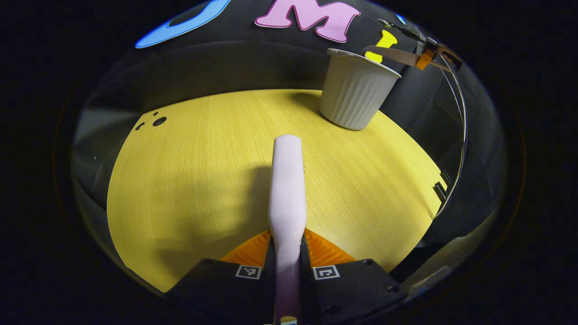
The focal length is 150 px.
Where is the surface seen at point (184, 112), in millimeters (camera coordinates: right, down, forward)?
(-306, -175, 309)

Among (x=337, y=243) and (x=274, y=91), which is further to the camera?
(x=274, y=91)

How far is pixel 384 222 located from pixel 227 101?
52.2 cm

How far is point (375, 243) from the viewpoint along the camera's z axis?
0.180 metres

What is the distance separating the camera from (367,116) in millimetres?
322

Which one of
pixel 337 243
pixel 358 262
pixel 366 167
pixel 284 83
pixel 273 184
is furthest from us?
pixel 284 83

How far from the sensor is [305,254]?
0.093 m

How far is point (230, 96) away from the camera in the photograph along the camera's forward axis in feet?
1.266

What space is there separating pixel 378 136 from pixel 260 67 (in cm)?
44.2

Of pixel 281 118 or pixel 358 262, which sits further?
pixel 281 118

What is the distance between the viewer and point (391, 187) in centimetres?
26.3

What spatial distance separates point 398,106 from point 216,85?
3.678ft

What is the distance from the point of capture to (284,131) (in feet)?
1.045

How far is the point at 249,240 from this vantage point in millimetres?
112

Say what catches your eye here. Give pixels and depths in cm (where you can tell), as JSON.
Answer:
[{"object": "yellow wood-grain desk", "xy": [190, 181], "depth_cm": 20.3}, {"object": "dustpan", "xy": [390, 53]}, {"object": "small pale pink broom", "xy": [287, 189]}, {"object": "white ribbed garbage bin", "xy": [354, 93], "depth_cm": 27.2}]

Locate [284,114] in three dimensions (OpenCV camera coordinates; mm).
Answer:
(-13, -155, 366)

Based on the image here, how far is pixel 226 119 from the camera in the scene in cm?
31.4

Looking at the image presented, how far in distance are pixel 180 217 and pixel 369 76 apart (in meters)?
0.466
